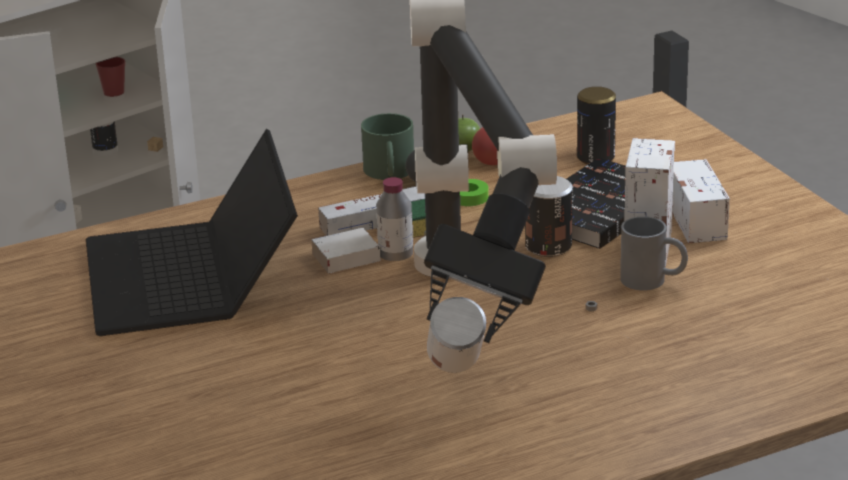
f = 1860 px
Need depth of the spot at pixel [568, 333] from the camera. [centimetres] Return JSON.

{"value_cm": 271}

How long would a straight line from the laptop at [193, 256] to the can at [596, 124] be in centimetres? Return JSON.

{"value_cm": 73}

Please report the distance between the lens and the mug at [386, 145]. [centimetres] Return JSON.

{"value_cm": 312}

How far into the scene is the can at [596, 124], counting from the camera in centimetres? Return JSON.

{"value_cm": 315}

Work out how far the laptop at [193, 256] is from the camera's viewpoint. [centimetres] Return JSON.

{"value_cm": 292}

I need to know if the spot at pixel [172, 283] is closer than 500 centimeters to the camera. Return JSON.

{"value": true}

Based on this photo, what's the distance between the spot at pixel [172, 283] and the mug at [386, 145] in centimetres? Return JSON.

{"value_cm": 48}

